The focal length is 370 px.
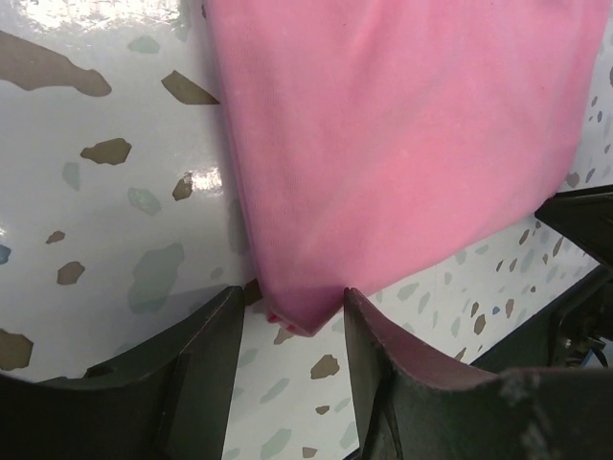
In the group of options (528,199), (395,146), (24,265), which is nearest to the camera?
(24,265)

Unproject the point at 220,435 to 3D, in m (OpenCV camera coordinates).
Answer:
(-0.027, 0.059, 0.108)

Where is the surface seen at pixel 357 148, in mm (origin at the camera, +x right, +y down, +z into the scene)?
(17, -33, 144)

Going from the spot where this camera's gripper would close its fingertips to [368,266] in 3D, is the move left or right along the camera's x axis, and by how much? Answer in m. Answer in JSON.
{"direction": "right", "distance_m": 0.033}

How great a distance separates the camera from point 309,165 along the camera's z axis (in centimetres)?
13.4

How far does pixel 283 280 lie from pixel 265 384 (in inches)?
2.55

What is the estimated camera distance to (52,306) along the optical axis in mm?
115

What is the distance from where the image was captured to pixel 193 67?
0.118m

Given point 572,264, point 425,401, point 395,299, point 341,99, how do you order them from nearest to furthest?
point 425,401 → point 341,99 → point 395,299 → point 572,264

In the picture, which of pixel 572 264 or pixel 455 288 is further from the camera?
pixel 572 264

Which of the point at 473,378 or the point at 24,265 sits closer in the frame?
the point at 473,378

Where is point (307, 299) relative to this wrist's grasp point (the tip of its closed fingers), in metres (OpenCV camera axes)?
(0.006, 0.002, 0.002)

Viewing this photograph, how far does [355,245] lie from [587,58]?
19.7 centimetres

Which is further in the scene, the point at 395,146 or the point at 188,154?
the point at 395,146

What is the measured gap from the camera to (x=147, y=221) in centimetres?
12.4

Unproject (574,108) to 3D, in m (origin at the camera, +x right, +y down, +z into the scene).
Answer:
(0.163, -0.078, 0.230)

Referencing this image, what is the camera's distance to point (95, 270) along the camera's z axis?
11.9cm

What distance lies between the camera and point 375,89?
0.463ft

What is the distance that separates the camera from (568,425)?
3.1cm

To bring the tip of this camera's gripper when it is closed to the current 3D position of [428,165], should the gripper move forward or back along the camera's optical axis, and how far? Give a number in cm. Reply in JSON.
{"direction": "forward", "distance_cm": 2.1}

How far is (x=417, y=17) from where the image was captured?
0.145 meters

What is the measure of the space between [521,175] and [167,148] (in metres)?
0.196

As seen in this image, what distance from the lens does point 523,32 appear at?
0.605 feet

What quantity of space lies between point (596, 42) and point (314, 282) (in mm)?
231

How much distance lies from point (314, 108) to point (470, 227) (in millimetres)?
118

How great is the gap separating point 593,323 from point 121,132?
1.541ft

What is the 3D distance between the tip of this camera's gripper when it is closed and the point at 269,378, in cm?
5.4
